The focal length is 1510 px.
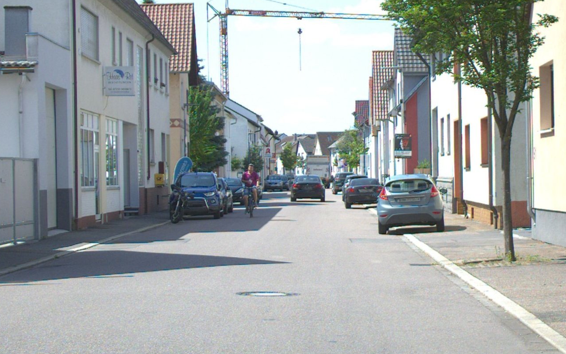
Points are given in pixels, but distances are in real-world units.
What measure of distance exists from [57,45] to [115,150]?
412 inches

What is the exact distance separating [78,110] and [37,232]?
6498 millimetres

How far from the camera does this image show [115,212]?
4635 cm

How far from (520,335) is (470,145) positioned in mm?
36695

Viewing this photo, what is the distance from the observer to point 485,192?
43.7 meters

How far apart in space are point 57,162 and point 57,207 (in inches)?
41.7

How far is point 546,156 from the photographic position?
3113 centimetres

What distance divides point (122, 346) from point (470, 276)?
32.1ft

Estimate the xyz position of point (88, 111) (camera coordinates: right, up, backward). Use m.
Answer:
(-5.24, 1.76, -41.00)

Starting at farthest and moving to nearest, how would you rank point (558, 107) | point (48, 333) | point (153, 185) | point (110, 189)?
1. point (153, 185)
2. point (110, 189)
3. point (558, 107)
4. point (48, 333)

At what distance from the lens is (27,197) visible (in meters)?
33.3

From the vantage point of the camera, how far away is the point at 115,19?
46.4 metres

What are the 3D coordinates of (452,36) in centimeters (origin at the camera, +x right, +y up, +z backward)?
(285, 235, -2551)

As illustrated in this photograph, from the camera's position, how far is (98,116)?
4335 cm

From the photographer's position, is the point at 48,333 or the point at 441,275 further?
the point at 441,275

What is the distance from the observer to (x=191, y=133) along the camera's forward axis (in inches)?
2875

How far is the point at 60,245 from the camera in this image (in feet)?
107

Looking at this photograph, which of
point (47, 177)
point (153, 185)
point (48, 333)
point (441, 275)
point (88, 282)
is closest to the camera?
point (48, 333)

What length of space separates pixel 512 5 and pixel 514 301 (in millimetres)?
7534

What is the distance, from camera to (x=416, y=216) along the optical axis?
123ft

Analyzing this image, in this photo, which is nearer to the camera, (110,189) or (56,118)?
(56,118)

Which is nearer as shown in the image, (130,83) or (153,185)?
(130,83)

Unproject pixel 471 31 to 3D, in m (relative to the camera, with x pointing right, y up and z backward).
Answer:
(3.17, 2.43, -25.46)
